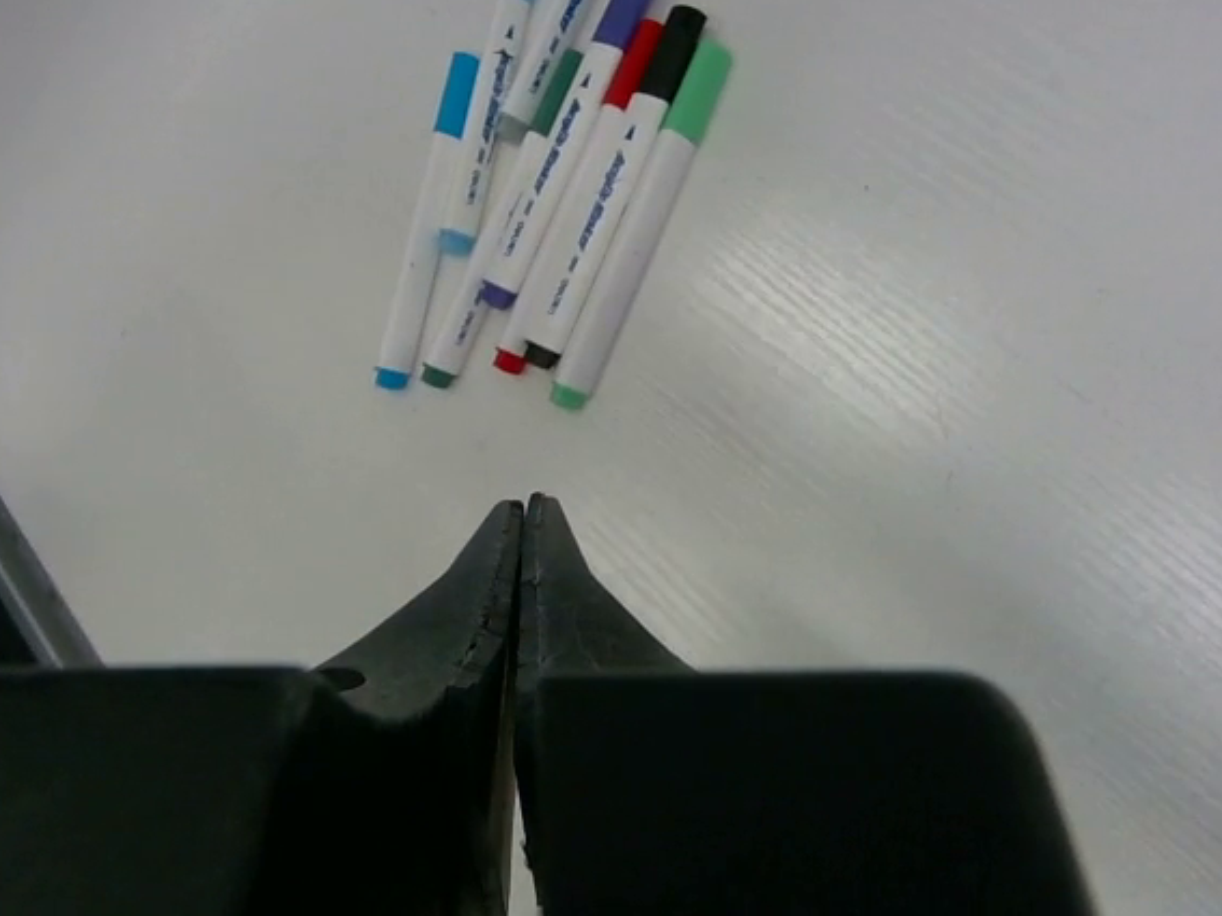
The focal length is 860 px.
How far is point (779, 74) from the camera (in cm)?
25.6
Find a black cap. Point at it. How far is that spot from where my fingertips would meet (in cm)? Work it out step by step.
Where the fingertips would meet: at (527, 517), depth ~ 14.9 cm
Black cap: at (686, 22), depth ~ 26.2 cm
Ahead = object depth - fingertip depth = 26.2 - 14.9 = 11.3 cm
Right of the fingertips ~ 4.5 cm
Down from the fingertips ~ -13.8 cm
Straight-line distance = sqrt(ahead**2 + right**2 + down**2) = sqrt(11.3**2 + 4.5**2 + (-13.8)**2) = 18.4 cm
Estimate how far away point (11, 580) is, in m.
0.384
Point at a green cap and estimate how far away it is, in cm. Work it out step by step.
Location: (710, 67)
Opposite edges: (681, 134), (721, 46)
Apparent size = sqrt((721 - 681)**2 + (134 - 46)**2) = 97 px
Actual size ~ 3.0 cm
Depth = focal length * actual size / apparent size = 860 * 3.0 / 97 = 26.6 cm
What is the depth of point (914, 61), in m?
0.239
